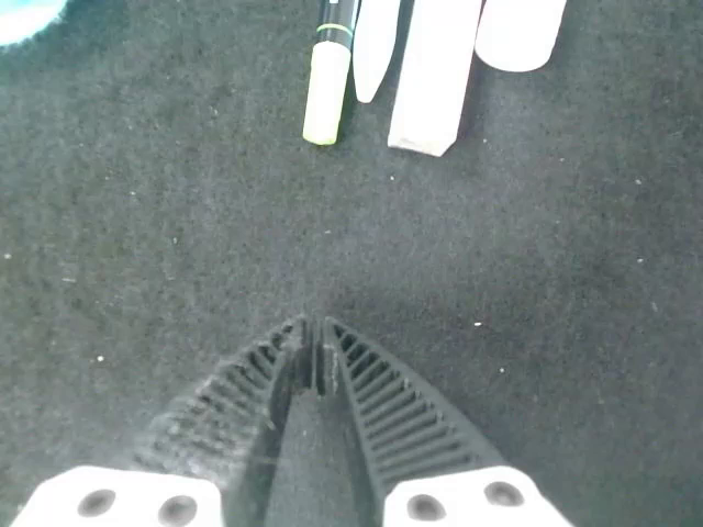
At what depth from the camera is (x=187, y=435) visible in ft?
0.292

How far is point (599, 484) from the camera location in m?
0.137

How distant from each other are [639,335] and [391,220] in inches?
3.12

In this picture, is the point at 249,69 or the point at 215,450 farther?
the point at 249,69

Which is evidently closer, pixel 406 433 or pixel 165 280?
pixel 406 433

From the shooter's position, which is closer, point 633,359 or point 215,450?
point 215,450

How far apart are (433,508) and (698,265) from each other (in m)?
0.118

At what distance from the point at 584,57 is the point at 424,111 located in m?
0.052

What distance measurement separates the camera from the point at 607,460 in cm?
13.9

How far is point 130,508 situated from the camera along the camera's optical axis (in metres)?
0.072

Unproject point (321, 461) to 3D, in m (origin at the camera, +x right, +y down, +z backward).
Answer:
(-0.007, 0.056, -0.137)

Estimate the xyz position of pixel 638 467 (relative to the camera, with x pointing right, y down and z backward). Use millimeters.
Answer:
(84, 60, -142)

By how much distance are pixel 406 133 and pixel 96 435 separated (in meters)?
0.124

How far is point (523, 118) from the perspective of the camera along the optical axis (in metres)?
0.147

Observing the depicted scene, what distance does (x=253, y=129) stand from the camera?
5.82 inches

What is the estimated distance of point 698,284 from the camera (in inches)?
5.68

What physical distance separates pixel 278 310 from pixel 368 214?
0.039 meters

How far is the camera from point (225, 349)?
145mm

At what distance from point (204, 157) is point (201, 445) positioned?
0.089m

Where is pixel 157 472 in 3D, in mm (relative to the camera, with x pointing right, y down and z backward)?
(-31, 35, -81)

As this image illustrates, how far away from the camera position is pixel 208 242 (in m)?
0.147
